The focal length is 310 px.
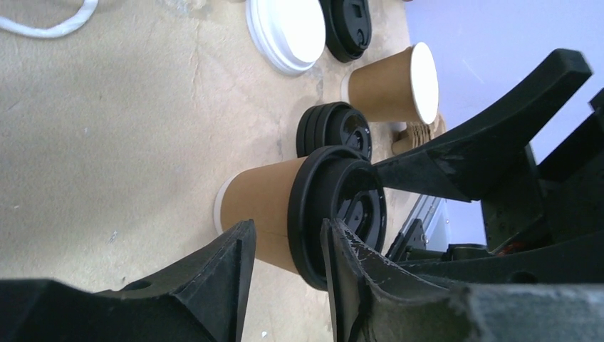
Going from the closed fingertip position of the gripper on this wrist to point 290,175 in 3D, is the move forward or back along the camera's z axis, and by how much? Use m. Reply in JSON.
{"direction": "forward", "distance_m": 0.027}

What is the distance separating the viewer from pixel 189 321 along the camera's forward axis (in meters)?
0.066

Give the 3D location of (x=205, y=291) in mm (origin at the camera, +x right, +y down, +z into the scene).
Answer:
(-25, 30, 77)

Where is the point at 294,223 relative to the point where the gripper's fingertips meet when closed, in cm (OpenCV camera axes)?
(0.2, 0.0, 0.9)

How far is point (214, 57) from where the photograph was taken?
226 mm

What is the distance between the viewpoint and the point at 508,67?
1.802 feet

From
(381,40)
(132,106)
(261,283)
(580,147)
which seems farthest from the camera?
(381,40)

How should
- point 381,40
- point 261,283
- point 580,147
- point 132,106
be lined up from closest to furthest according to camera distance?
point 580,147 < point 132,106 < point 261,283 < point 381,40

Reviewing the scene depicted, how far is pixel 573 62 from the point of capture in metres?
0.134

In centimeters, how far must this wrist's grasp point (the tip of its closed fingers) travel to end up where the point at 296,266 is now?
2.8

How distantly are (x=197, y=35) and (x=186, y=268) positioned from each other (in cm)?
18.5

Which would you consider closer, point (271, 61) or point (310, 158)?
point (310, 158)

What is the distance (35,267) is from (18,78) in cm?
8.8

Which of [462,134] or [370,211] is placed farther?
[370,211]

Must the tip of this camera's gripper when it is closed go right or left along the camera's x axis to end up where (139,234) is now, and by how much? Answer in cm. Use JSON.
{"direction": "left", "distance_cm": 9.2}

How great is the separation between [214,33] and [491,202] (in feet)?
0.736

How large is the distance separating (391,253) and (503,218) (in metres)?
0.319

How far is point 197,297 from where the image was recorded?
0.232 feet

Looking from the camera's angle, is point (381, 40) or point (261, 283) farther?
point (381, 40)

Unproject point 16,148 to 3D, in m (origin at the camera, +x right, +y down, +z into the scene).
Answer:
(-0.133, -0.012, 0.139)

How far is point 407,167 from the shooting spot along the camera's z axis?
7.55 inches

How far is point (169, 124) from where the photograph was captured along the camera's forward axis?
19.8 centimetres

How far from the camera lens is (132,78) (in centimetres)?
17.9

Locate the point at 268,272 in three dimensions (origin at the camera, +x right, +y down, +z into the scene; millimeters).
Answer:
(-33, 86, 266)

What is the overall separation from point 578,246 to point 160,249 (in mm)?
204

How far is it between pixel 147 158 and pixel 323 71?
0.221 m

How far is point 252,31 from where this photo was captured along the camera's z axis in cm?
25.4
